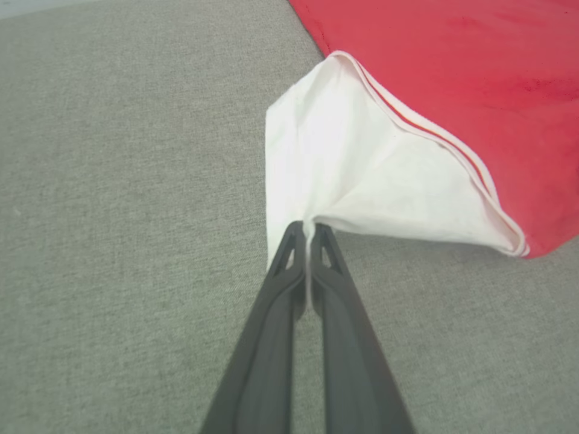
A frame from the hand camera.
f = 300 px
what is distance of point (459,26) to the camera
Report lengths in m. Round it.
0.24 m

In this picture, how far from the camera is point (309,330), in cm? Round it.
15 cm

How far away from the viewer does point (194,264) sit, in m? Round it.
0.16 m

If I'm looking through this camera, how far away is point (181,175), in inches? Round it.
7 in

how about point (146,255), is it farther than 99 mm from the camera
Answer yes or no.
yes

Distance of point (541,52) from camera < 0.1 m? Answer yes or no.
no

